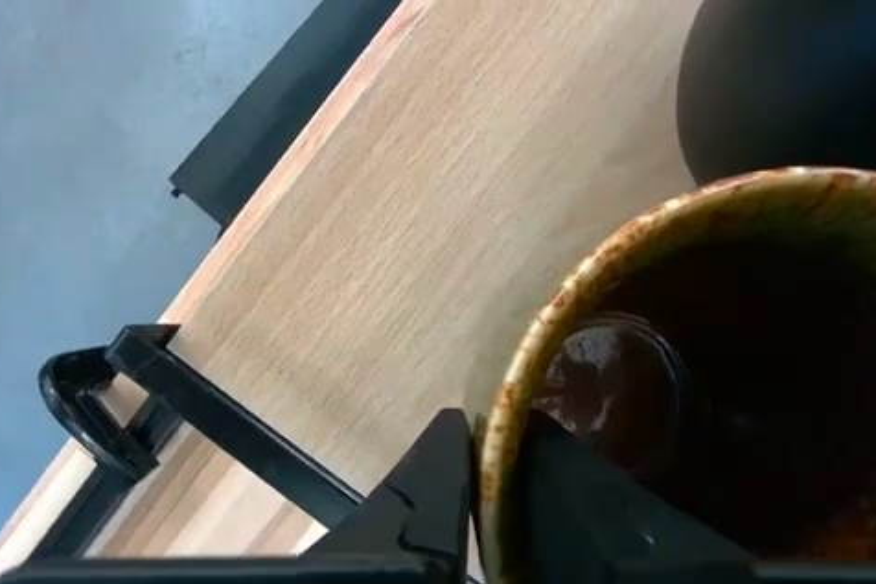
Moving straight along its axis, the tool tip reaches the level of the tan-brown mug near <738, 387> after 0.053 metres.
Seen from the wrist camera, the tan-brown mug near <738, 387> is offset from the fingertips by 0.070 metres right.
